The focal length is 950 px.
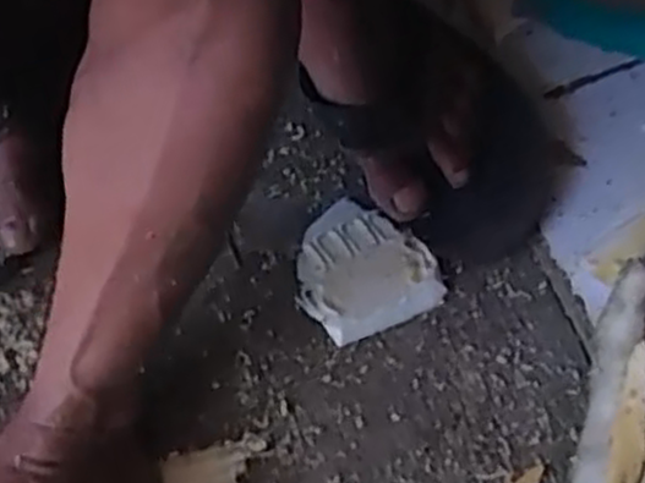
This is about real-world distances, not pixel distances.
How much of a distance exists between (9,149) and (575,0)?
373mm

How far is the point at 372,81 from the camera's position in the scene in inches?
22.20

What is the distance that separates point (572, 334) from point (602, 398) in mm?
46

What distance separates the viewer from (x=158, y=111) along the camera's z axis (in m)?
0.372

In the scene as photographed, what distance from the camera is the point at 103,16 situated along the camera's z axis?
36.9 centimetres

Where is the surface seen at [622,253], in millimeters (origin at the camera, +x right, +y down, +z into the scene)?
(178, 7, 552)

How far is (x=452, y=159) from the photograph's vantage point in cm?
56.2

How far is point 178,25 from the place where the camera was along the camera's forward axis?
348mm

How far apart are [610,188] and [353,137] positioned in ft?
0.533

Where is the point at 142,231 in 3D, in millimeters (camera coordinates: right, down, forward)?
(-75, -4, 403)

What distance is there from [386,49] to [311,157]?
0.276ft

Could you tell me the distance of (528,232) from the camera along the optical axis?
0.576 metres

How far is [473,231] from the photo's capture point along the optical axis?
22.82 inches

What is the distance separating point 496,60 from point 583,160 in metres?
0.088

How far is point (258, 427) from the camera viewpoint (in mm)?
540

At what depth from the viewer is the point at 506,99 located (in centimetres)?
59.9

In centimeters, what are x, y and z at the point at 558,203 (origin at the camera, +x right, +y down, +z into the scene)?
(14.5, -2.3, 57.4)
